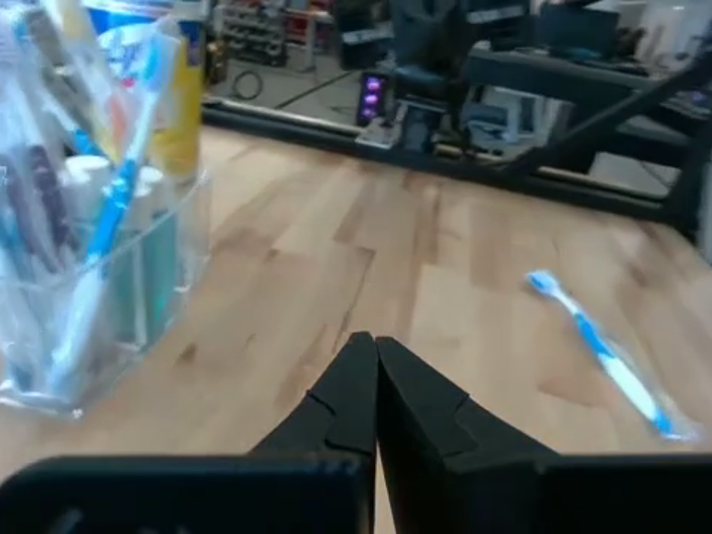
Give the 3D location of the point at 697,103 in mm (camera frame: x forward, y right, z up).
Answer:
(593, 407, 195)

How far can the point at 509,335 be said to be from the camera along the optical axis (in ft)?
1.20

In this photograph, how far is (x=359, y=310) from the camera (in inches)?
14.23

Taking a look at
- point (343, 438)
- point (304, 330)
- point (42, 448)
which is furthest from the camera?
point (304, 330)

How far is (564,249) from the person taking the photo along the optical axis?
52.9cm

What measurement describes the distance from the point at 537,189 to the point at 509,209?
3.69 inches

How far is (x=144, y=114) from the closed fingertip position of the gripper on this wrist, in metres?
0.20

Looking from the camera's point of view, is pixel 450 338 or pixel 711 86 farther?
pixel 711 86

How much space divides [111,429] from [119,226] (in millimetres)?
102

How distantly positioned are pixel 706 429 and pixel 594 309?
0.427 feet

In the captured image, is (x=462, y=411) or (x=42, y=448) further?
(x=42, y=448)

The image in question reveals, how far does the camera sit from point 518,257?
19.42 inches

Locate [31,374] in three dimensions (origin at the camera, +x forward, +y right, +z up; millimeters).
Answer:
(225, -159, -53)

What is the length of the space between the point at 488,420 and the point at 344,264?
351 millimetres

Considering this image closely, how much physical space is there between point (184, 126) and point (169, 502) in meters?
0.49

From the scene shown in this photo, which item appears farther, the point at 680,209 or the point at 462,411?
the point at 680,209

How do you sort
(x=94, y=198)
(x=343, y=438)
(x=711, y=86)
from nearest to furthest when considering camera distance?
1. (x=343, y=438)
2. (x=94, y=198)
3. (x=711, y=86)

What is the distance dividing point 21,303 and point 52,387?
1.85 inches

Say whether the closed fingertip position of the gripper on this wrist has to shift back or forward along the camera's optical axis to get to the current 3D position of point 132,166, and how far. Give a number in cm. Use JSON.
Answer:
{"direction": "forward", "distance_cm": 12.6}

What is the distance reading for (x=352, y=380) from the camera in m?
0.08

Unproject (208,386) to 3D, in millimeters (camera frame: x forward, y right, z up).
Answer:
(269, -84, -68)

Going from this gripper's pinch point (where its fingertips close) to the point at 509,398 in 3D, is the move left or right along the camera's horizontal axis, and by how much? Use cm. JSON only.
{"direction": "right", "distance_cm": 9.2}

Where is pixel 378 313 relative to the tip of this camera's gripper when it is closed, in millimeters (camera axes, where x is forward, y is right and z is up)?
(252, 13, -15)

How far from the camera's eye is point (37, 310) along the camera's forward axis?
21.4 centimetres

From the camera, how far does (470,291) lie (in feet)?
1.36

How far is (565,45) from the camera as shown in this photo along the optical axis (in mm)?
1160

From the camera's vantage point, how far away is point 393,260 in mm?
441
